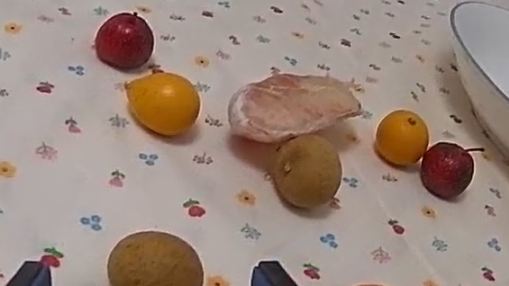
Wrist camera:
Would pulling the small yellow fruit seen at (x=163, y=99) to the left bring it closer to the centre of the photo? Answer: no
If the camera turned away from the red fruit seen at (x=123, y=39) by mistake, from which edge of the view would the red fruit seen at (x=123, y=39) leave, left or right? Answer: left
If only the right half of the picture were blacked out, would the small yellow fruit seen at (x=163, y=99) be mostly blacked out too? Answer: no
